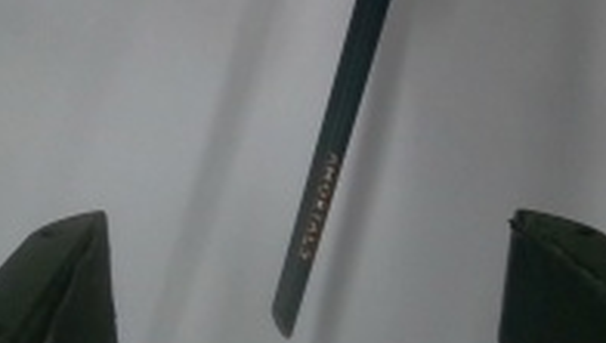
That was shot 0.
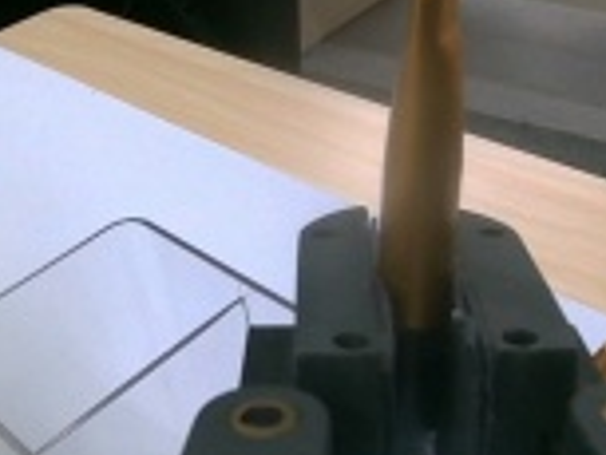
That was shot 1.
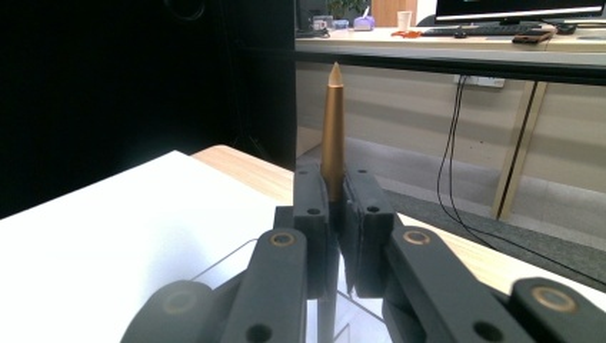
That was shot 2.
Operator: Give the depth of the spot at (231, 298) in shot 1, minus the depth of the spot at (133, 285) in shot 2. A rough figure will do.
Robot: -125 mm
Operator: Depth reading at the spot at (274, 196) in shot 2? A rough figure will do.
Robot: roughly 494 mm
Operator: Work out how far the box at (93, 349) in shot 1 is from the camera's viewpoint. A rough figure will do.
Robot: roughly 222 mm
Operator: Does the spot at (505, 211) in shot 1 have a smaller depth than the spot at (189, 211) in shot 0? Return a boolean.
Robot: false
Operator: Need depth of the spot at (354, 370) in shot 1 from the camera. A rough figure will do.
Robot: roughly 78 mm
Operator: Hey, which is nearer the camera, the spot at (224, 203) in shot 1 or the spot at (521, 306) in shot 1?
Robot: the spot at (521, 306) in shot 1
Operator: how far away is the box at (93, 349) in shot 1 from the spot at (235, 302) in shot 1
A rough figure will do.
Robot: roughly 48 mm
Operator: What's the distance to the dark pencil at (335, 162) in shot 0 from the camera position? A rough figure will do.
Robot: roughly 152 mm
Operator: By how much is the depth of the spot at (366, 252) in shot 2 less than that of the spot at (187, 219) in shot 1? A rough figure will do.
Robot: 313 mm
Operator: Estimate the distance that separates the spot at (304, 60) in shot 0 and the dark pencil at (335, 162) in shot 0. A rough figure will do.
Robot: roughly 62 mm
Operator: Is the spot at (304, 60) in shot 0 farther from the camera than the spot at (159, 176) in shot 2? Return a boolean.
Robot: false
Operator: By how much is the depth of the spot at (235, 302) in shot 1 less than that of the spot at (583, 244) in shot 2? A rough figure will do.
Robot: 1019 mm
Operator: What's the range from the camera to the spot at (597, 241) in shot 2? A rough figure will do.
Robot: roughly 1186 mm
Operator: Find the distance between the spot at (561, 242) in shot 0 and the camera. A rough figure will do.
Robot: roughly 91 mm
